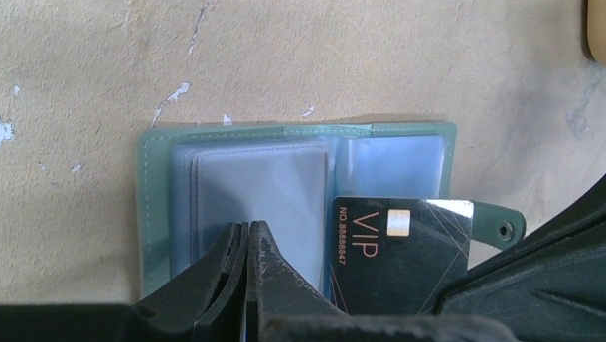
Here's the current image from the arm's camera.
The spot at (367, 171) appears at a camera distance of 18.7 cm.
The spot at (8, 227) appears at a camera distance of 12.1 cm.
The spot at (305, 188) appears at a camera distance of 16.5 cm.
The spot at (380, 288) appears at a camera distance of 17.8 cm.
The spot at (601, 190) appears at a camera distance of 17.4 cm.
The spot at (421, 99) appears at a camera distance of 21.3 cm.
